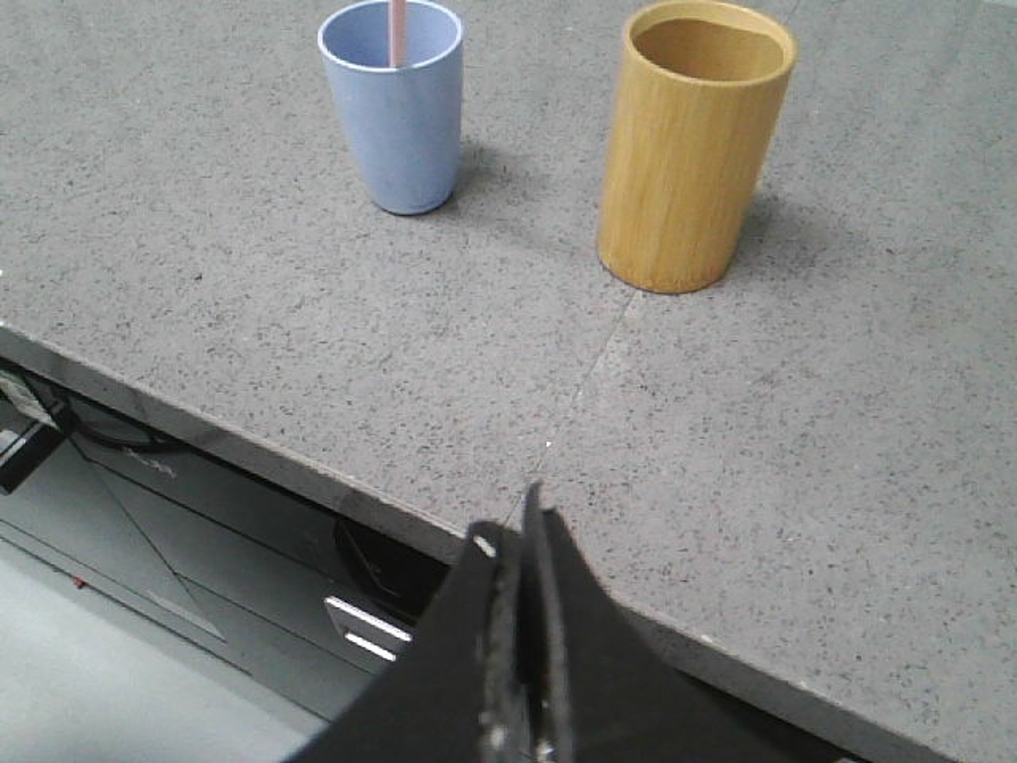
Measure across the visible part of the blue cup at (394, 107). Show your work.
Actual size ≈ 6.8 cm
Endpoints: (337, 107), (460, 107)
Apparent size = 460 − 337 = 123 px
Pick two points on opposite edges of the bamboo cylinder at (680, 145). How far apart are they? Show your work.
Actual size ≈ 7.6 cm
Endpoints: (611, 136), (764, 157)
Apparent size = √((764 − 611)² + (157 − 136)²) = 154 px
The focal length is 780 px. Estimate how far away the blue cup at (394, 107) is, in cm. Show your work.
Depth = focal length × actual size ÷ apparent size = 780 × 6.8 ÷ 123 = 43.1 cm
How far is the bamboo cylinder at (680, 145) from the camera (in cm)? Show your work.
Depth = focal length × actual size ÷ apparent size = 780 × 7.6 ÷ 154 = 38.5 cm
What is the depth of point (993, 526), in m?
0.353
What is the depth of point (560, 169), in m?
0.522
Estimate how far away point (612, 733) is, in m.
0.064
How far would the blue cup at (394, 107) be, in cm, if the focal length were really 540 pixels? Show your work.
Depth = focal length × actual size ÷ apparent size = 540 × 6.8 ÷ 123 = 29.9 cm
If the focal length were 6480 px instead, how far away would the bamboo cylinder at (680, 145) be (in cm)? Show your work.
Depth = focal length × actual size ÷ apparent size = 6480 × 7.6 ÷ 154 = 319.8 cm
